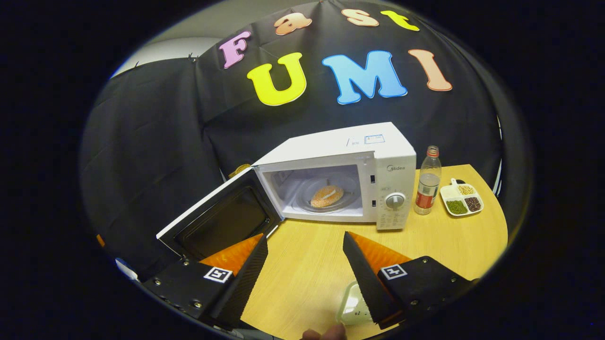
Of the round bun-like food @ <327, 196> and the white microwave @ <378, 156>, which is a longer way from the camera? Answer: the round bun-like food
Is the spot at pixel <354, 236> nearer to the point the photo was taken from than the bottle @ <427, 181>? Answer: yes
How much distance separates the camera from the spot at pixel <289, 173> in cm? No need to be exact. Don't use digits. Answer: sixty-two centimetres
camera to the spot at pixel <258, 137> distance pls
[cm] No need to be exact. Don't use digits. Answer: seventy-nine centimetres
Relative to the camera, is the spot at pixel <251, 152> nearer than the spot at pixel <412, 261>? Answer: no
Distance of the spot at pixel <298, 284> from camera < 66 centimetres? Answer: yes
How long would a straight line from the spot at pixel <412, 261> to the white microwave @ <378, 156> be in cm? No need to be exact. Don't use digits. Answer: twenty-two centimetres
